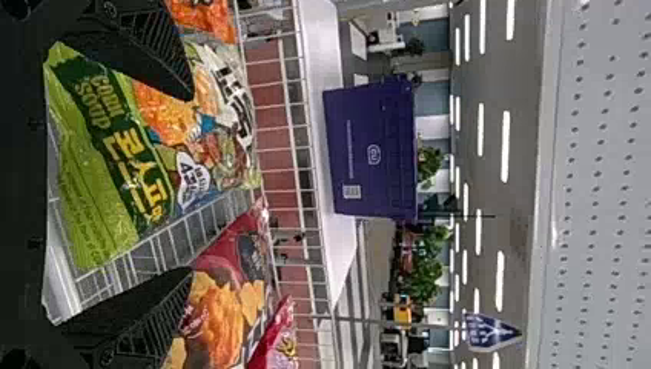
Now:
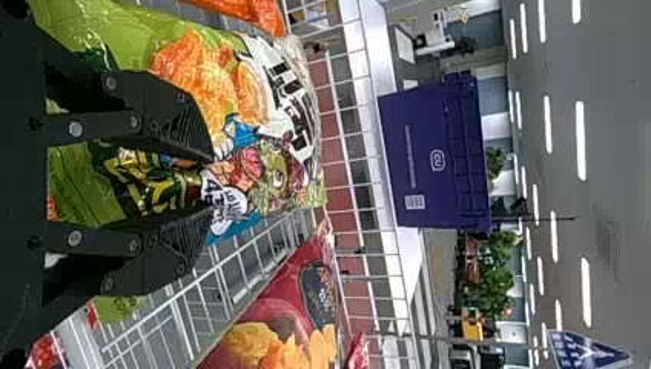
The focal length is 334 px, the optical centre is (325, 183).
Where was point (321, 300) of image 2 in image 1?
[253, 260]
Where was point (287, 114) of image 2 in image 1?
[233, 108]
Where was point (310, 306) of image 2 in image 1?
[244, 264]
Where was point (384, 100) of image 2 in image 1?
[329, 95]
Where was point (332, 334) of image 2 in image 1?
[261, 288]
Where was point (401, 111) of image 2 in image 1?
[343, 106]
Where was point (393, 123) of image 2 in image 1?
[336, 117]
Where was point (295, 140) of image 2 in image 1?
[240, 130]
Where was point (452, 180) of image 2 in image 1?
[385, 174]
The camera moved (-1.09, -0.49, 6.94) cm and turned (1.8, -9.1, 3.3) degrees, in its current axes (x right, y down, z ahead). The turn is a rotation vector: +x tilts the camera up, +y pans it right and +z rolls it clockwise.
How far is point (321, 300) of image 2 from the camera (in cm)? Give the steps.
Match in image 1: (253, 260)
Lens distortion: small
With the camera's turn undone = (253, 260) rotated by (-1.8, 9.1, -3.3) degrees = (312, 272)
Shift in y = 272 - 300 = -28 px
Pixels from centre = 272 - 183 = 89 px
Depth = (focal length · move down - pixels from centre · move ahead) / shift = (334 · (-0.49) - 89 · 6.94) / (-28) = (-163.66 - 617.66) / (-28) = -781.32 / (-28) = 27.9 cm
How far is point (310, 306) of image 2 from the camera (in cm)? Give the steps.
Match in image 1: (244, 264)
Lens distortion: small
With the camera's turn undone = (244, 264) rotated by (-1.8, 9.1, -3.3) degrees = (303, 276)
Shift in y = 276 - 306 = -30 px
Pixels from centre = 276 - 183 = 93 px
Depth = (focal length · move down - pixels from centre · move ahead) / shift = (334 · (-0.49) - 93 · 6.94) / (-30) = (-163.66 - 645.42) / (-30) = -809.08 / (-30) = 27.0 cm
